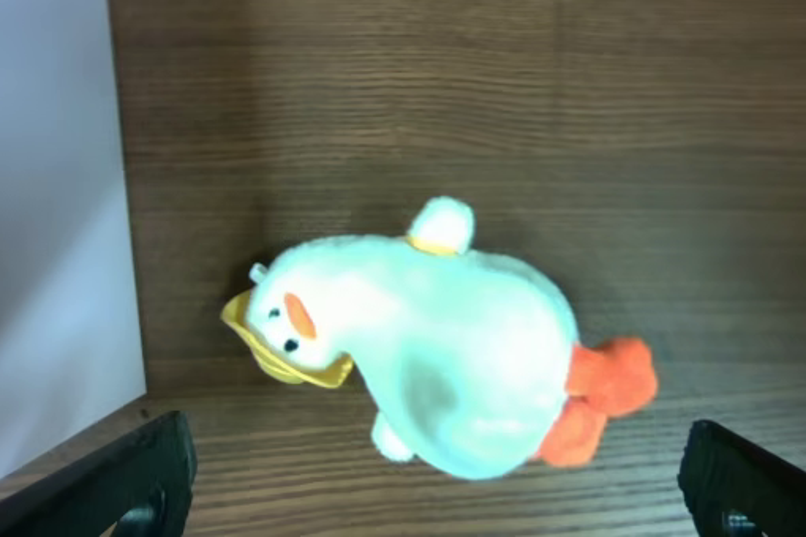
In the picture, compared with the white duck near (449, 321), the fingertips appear lower.
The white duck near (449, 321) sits 7.1 centimetres from the gripper's fingertips.
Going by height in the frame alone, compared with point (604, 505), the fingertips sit higher.
